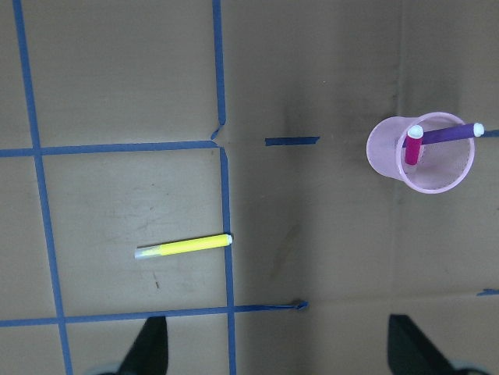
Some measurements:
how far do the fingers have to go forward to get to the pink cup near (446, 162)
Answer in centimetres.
Roughly 28.5 cm
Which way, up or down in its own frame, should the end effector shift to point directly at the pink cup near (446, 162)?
Up
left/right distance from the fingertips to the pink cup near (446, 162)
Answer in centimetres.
Right 22.5 cm
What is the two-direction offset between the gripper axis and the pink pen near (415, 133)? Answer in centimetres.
Right 15.8 cm; up 9.3 cm
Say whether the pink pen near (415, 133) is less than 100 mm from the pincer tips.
Nope
